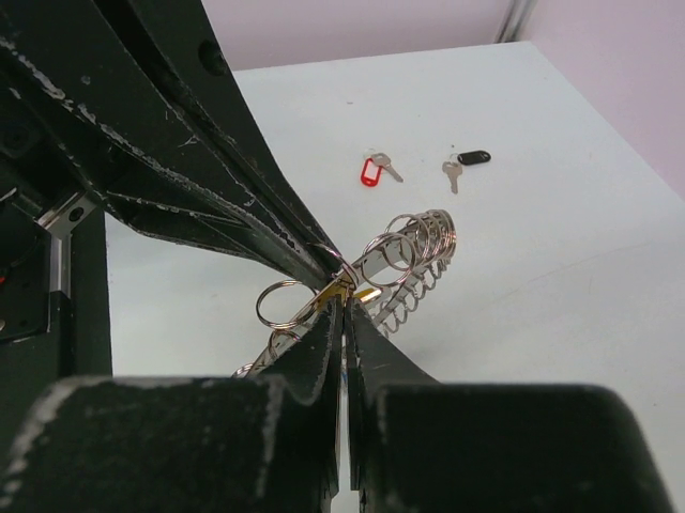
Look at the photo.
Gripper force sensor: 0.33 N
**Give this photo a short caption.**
Gripper at a ringed metal strip, keys behind

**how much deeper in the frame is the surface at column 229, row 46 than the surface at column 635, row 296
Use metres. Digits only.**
0.169

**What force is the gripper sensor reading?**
0.33 N

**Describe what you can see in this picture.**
A black gripper is over a white table, at a metal strip with many rings on it, while two keys with a red tag and a black tag lie further back.

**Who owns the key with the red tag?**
The photo can't tell me that.

